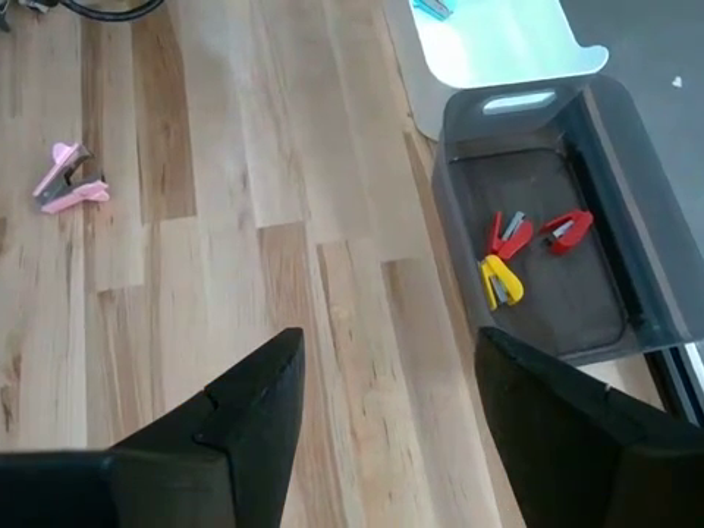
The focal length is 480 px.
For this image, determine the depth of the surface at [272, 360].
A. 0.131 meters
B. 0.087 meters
B
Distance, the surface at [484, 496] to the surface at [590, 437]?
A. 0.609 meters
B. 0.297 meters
B
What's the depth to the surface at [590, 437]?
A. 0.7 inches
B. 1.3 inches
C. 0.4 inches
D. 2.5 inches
D
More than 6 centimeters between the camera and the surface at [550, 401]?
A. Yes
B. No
A
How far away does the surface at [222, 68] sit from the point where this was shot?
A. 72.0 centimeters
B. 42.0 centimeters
B
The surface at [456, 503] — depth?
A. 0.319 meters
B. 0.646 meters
A
